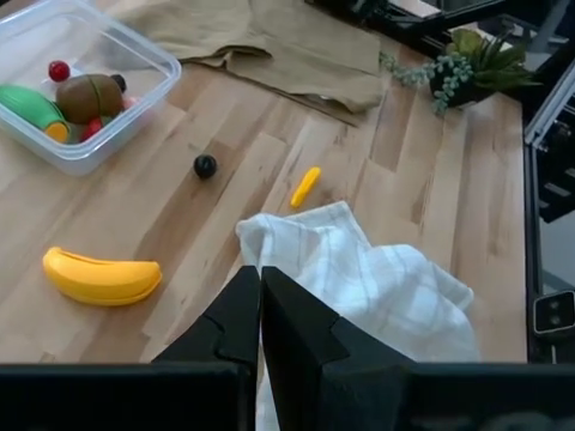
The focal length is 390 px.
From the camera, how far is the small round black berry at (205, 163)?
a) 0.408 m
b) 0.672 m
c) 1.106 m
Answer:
a
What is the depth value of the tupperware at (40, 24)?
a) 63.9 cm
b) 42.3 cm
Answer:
b
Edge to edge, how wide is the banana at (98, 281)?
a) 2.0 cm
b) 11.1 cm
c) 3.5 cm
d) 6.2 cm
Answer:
c
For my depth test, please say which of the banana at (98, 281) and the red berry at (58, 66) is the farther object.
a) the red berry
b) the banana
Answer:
a
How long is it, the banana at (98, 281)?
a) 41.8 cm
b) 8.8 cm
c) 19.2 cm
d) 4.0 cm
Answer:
b
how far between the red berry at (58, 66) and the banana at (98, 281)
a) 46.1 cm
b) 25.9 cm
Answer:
b
